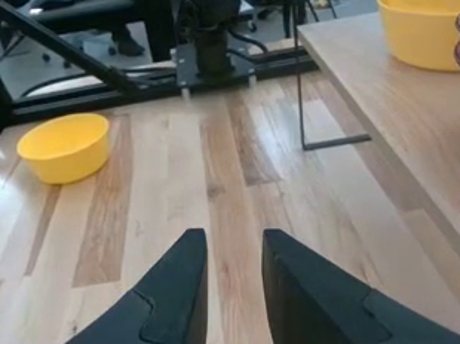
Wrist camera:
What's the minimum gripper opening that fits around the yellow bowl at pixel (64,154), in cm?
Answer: 12 centimetres
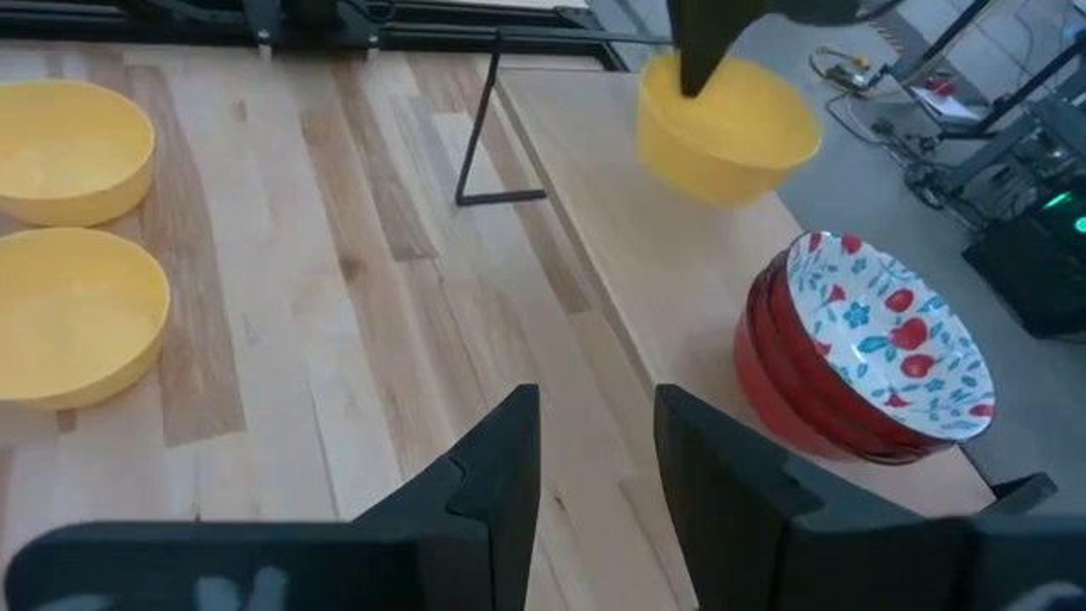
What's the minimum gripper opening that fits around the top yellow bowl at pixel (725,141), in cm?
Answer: 12 centimetres
